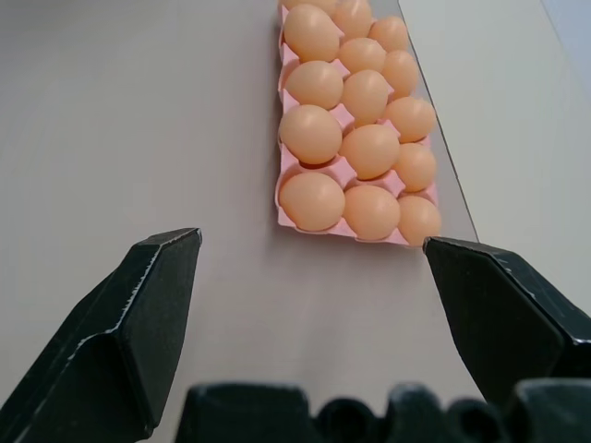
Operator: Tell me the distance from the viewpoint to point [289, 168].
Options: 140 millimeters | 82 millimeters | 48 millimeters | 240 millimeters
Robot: 240 millimeters
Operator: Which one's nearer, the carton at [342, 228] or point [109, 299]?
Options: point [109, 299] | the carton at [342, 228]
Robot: point [109, 299]
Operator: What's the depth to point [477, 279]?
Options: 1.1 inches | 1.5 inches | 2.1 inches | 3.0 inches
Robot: 3.0 inches
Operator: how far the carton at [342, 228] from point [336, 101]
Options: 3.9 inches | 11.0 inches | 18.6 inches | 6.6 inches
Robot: 3.9 inches
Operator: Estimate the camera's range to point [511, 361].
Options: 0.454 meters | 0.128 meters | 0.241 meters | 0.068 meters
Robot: 0.068 meters
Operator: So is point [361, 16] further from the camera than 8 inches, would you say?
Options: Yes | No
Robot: Yes
